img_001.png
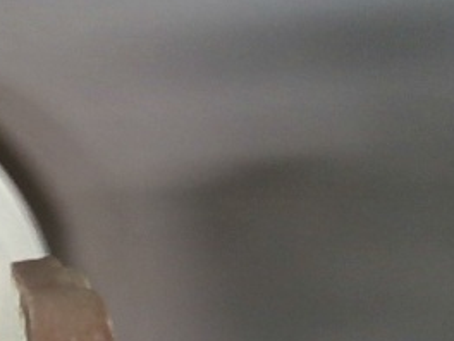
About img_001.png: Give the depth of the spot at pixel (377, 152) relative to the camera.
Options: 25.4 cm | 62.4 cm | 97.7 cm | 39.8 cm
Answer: 39.8 cm
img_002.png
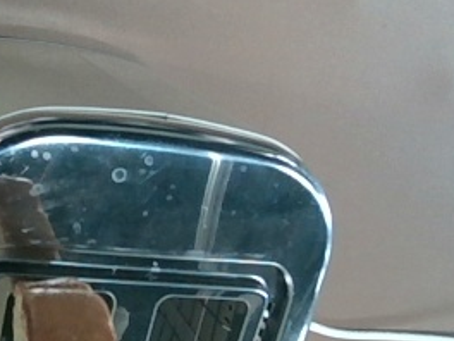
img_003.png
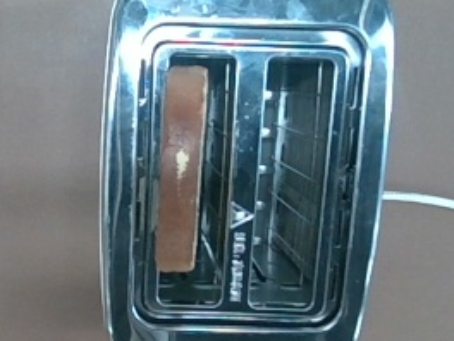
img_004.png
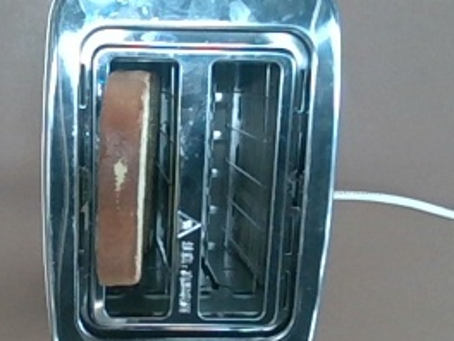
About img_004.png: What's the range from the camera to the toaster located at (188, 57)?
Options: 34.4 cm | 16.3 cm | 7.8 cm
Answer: 34.4 cm
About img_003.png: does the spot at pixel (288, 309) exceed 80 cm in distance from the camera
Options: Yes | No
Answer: No
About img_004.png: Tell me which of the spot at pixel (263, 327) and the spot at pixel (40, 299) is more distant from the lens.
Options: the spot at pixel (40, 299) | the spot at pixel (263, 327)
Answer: the spot at pixel (40, 299)
